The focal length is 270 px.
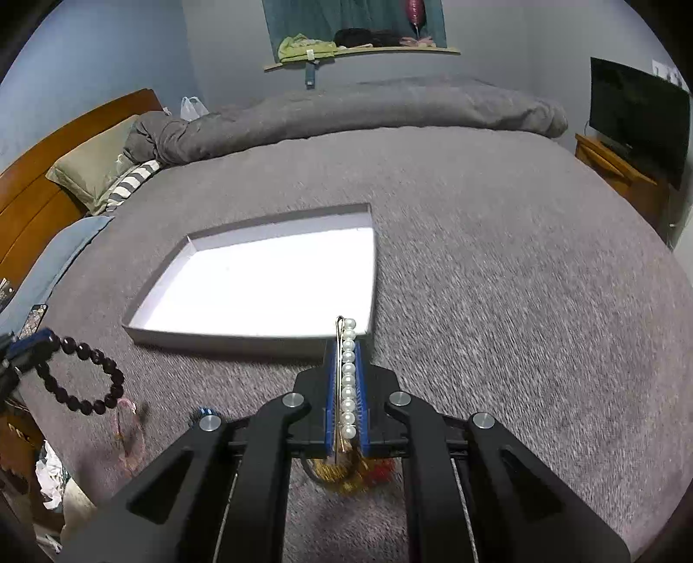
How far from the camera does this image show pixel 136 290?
1.115 feet

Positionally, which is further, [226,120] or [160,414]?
[226,120]

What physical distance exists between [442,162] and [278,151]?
45.4cm

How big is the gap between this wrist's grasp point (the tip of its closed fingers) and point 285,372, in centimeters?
9.2

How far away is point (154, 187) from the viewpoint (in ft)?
2.527

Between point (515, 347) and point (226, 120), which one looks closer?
point (515, 347)

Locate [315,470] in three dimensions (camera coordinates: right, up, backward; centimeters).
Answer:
(-1.9, -12.9, -15.1)

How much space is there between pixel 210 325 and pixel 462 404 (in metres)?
0.247

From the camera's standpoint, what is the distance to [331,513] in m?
0.132

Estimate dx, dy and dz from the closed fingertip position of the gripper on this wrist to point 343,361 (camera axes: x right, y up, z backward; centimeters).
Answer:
(-0.1, 0.5, 2.2)

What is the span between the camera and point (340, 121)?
0.689 metres

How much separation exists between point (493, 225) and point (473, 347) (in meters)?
0.183

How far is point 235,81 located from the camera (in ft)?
5.531

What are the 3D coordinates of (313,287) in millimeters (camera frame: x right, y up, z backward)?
(-30, -3, -270)

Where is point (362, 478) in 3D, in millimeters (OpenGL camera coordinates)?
(12, -123, -137)

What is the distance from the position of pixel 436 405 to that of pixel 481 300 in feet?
0.342

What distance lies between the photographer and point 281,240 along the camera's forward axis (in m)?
0.345

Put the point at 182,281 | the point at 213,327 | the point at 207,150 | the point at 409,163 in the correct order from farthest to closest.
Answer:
the point at 207,150, the point at 409,163, the point at 182,281, the point at 213,327

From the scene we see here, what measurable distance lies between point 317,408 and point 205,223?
468 mm

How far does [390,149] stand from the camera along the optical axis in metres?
0.539

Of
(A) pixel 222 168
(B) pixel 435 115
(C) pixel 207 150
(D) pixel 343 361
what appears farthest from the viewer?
(C) pixel 207 150

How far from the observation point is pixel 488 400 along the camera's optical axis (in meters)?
0.158

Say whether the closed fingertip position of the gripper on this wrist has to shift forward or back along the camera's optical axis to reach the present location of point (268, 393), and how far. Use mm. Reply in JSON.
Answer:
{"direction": "forward", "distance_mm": 59}

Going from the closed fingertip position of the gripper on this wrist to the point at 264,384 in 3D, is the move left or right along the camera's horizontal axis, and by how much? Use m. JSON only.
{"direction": "left", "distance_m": 0.063}

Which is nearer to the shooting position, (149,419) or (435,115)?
(149,419)

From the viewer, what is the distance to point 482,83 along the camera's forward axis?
0.855 metres

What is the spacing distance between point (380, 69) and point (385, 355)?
224.6 centimetres
